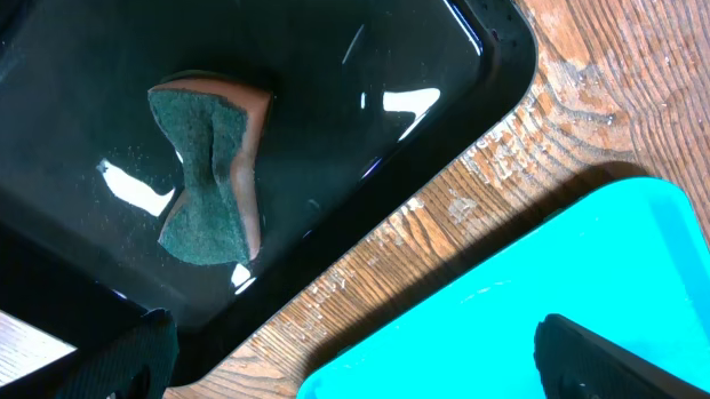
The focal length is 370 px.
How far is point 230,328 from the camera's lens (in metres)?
0.231

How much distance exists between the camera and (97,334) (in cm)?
20.9

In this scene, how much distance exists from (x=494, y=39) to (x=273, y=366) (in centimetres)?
25.8

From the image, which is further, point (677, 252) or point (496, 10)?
point (677, 252)

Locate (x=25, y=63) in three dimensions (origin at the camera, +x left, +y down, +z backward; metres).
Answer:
(0.156, -0.064, -0.175)

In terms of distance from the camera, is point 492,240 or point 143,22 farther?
point 492,240

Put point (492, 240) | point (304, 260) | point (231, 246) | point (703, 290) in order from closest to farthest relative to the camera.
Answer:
point (231, 246)
point (304, 260)
point (492, 240)
point (703, 290)

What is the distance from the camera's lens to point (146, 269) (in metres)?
0.229

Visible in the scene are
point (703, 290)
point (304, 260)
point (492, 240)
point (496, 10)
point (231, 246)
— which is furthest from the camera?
point (703, 290)

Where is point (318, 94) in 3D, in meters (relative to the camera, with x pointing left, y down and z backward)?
(0.019, -0.054, -0.192)

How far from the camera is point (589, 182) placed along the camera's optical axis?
23.3 centimetres

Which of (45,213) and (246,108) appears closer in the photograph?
(246,108)

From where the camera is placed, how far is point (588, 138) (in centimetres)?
22.0

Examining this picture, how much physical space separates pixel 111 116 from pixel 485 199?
0.703ft

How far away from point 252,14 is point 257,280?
153 mm

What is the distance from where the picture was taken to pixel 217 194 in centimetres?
17.9

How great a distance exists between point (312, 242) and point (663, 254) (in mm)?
247

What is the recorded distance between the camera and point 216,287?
239 millimetres

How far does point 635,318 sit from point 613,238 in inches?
3.39

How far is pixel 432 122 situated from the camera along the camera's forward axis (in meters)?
0.200

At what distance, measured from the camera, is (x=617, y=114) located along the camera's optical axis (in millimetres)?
215

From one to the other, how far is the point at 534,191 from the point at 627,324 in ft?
0.504

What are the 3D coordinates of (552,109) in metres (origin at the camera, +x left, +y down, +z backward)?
(-0.113, -0.052, -0.210)
